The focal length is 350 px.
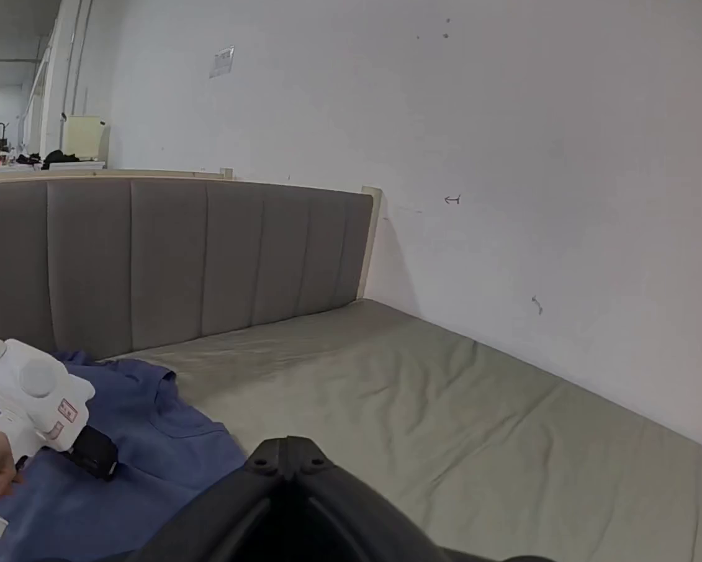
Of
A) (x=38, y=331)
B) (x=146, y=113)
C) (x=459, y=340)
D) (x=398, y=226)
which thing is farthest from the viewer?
(x=146, y=113)

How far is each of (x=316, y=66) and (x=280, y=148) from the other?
39.6 cm

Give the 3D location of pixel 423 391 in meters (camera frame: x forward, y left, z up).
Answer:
(0.710, -0.156, -0.227)

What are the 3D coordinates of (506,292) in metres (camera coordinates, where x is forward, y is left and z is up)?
(0.997, -0.466, -0.031)

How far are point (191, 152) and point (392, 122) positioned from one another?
4.507 feet

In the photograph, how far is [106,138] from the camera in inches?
116.50

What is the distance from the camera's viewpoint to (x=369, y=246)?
1.215m

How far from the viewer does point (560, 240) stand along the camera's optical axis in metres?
0.887

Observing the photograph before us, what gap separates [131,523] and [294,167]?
4.533ft

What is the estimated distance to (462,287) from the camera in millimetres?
1081

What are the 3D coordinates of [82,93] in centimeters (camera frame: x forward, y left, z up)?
(290.4, 299.0, 228.7)

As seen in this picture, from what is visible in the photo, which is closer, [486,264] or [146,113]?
[486,264]

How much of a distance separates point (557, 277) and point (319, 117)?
1.031 metres

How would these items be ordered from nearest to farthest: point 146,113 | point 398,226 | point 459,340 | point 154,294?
point 154,294, point 459,340, point 398,226, point 146,113

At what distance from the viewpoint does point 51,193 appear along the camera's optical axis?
0.420 meters

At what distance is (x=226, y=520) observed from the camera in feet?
0.202

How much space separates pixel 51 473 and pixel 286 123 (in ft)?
4.851

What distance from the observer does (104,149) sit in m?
2.970

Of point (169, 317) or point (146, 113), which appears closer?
point (169, 317)

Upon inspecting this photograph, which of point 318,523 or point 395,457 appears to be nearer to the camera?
point 318,523

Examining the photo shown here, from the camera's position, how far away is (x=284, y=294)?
934 mm

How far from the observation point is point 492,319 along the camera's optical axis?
103.1cm

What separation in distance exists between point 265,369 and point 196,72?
6.613 ft
